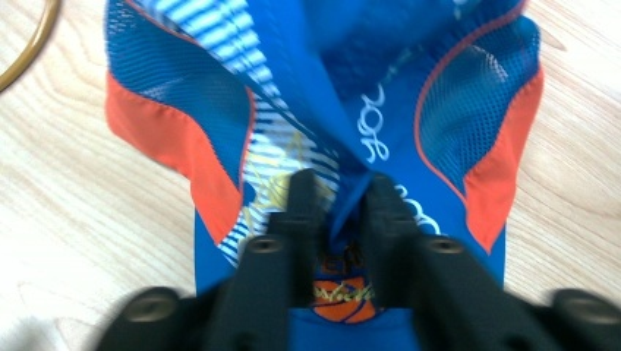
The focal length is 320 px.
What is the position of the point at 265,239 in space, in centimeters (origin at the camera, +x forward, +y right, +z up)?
(7.5, -1.0, -1.5)

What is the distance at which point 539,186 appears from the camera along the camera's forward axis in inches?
6.51

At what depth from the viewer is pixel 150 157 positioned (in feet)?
0.566

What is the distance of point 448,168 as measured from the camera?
0.159 m

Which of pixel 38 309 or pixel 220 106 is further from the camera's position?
pixel 38 309

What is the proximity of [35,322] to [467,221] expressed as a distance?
227 mm

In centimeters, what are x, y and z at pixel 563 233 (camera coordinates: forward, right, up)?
(16.3, 13.1, -2.9)

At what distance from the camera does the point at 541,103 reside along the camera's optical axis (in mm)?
170

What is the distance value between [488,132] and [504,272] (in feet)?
0.238

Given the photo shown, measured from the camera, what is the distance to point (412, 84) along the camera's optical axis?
0.458 feet

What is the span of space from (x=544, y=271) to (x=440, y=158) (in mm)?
80

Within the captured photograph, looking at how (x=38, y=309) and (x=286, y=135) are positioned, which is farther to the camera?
(x=38, y=309)

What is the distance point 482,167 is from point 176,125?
153 mm

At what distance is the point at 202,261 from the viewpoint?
16.4cm

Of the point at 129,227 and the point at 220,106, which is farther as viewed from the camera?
the point at 129,227

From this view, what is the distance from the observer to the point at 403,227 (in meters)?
0.079

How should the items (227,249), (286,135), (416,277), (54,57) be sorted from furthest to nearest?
(54,57) → (227,249) → (286,135) → (416,277)

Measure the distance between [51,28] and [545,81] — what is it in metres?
0.280

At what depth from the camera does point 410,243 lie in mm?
75

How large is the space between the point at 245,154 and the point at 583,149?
17.5cm

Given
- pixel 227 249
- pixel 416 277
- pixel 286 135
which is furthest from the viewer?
pixel 227 249

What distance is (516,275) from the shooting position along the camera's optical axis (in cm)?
16.1

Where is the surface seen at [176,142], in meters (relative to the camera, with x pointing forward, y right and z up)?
(0.160, -0.067, 0.017)
